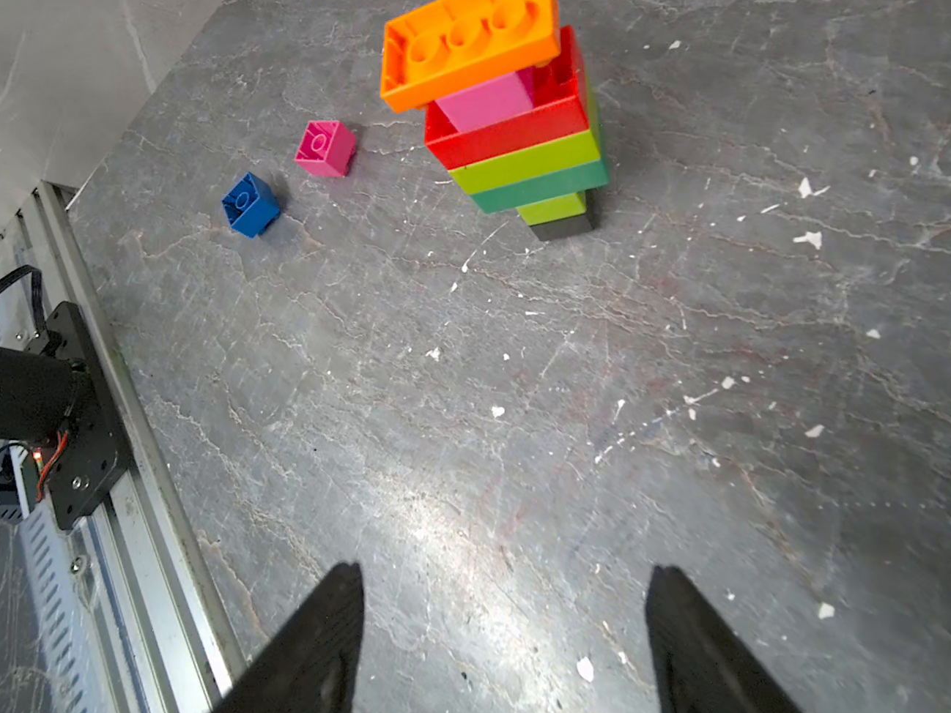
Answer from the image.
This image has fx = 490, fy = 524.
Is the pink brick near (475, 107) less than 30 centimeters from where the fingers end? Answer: yes
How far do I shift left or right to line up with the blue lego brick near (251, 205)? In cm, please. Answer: 19.5 centimeters left
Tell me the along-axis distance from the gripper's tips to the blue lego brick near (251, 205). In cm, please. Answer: ~29.1 centimeters
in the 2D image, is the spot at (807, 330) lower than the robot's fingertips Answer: no
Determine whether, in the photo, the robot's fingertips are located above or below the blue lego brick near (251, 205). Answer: below
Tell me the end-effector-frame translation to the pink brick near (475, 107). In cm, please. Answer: 1.6 centimeters left / 6.7 centimeters up / 13.1 centimeters forward
